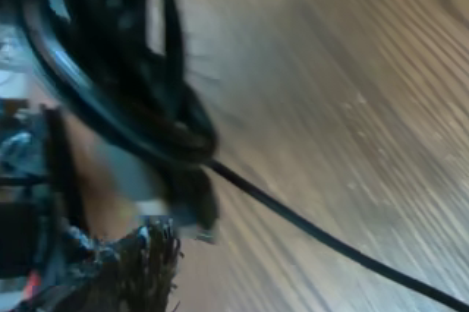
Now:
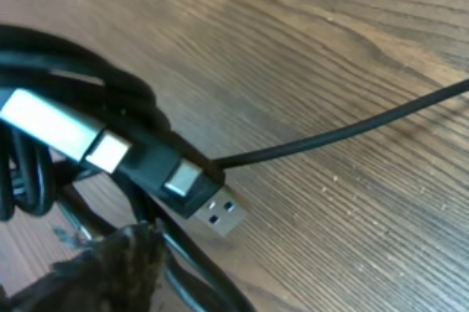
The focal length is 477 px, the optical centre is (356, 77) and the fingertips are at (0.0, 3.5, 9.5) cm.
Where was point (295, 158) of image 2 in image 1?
[330, 71]
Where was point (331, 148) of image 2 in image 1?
[369, 73]
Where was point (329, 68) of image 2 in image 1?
out of view
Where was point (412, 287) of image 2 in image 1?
[391, 217]
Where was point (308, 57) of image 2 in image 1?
out of view
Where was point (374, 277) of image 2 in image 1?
[360, 197]
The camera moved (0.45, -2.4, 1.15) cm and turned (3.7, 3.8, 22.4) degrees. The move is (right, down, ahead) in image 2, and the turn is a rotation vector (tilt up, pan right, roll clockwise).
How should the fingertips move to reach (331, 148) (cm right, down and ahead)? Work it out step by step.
Same point in image 1: (369, 73)
Lens distortion: small
Corrected for the turn = (369, 73) rotated by (-3.7, -3.8, -22.4) degrees = (342, 105)
Shift in y = 105 − 148 = -43 px
Pixels from centre = 105 − 77 = 28 px
Depth = (focal length × move down − pixels from centre × move ahead) / shift = (477 × (-2.4) − 28 × 1.15) / (-43) = (-1144.8 − 32.2) / (-43) = -1177 / (-43) = 27.4 cm
Right of the camera = (x − centre x) × depth / focal length = (331 − 356) × 27.4 / 477 = -1.4 cm
Down from the camera = (y − centre y) × depth / focal length = (148 − 77) × 27.4 / 477 = 4.1 cm
From the fingertips = (right, down, depth) − fingertips = (-1.4, 4.1, 27.4) − (0.0, 3.5, 9.5) = (-1.4, 0.6, 17.9) cm
Between the fingers? no
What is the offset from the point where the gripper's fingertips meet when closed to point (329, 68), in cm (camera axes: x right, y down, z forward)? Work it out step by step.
Same point in image 1: out of view, so can't triangulate
Depth ≈ 26.6 cm
Right of the camera = (x − centre x) × depth / focal length = (329 − 356) × 26.6 / 477 = -1.5 cm
Down from the camera = (y − centre y) × depth / focal length = (68 − 77) × 26.6 / 477 = -0.5 cm
From the fingertips = (right, down, depth) − fingertips = (-1.5, -0.5, 26.6) − (0.0, 3.5, 9.5) = (-1.5, -4.0, 17.1) cm
Between the fingers? no
